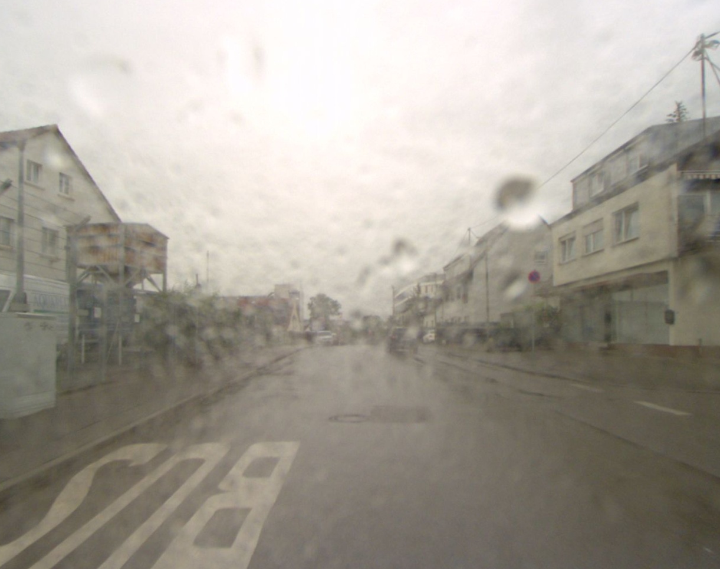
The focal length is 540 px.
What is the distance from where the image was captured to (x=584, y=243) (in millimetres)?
26201

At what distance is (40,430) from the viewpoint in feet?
25.1

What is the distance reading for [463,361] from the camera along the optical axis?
25.2 meters

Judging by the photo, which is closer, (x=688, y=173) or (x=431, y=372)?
(x=431, y=372)

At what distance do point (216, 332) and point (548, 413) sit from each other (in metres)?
14.6

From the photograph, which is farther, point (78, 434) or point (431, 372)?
point (431, 372)

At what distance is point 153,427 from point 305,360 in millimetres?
15974

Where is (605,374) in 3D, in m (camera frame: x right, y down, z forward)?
(7.29, 2.75, 16.54)

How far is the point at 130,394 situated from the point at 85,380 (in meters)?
0.94

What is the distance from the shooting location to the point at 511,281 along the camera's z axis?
48.6 metres

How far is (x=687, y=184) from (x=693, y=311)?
14.2ft

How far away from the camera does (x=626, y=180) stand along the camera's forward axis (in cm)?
2361

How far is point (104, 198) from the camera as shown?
29354mm

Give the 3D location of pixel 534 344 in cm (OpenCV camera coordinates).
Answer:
(905, 322, 2883)

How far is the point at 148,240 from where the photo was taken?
67.0 feet

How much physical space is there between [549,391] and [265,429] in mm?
8064

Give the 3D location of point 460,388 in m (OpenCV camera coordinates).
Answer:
(2.43, 2.62, 13.39)

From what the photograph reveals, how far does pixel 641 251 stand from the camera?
21.2 metres

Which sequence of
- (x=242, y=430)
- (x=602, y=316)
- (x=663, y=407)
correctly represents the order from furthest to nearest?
(x=602, y=316) → (x=663, y=407) → (x=242, y=430)

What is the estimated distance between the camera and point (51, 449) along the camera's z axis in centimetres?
631

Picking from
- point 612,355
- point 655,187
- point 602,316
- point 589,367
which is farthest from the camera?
point 602,316

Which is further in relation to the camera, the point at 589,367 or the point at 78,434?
the point at 589,367

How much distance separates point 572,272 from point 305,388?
61.2 feet
